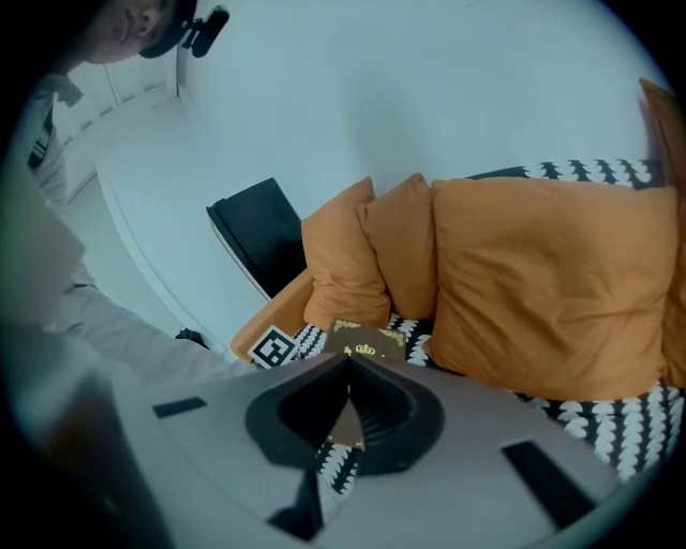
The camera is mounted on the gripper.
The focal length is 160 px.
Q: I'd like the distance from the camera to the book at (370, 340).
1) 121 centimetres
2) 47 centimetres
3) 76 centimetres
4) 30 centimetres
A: 4) 30 centimetres
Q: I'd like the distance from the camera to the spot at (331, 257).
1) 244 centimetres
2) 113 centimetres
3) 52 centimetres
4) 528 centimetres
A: 3) 52 centimetres
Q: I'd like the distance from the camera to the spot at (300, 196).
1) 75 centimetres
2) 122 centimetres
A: 1) 75 centimetres
